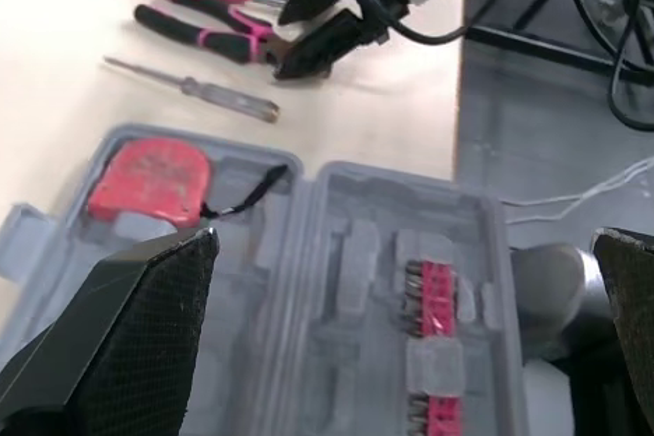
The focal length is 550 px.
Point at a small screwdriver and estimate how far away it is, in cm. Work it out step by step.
Position in the image: (231, 99)
Endpoints: (103, 59), (278, 114)
Apparent size = sqrt((278 - 103)**2 + (114 - 59)**2) = 183 px
Physical size ~ 13.4 cm
Depth = focal length * physical size / apparent size = 550 * 13.4 / 183 = 40.3 cm
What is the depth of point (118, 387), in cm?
6.3
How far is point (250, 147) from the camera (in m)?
0.341
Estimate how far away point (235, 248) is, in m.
0.306
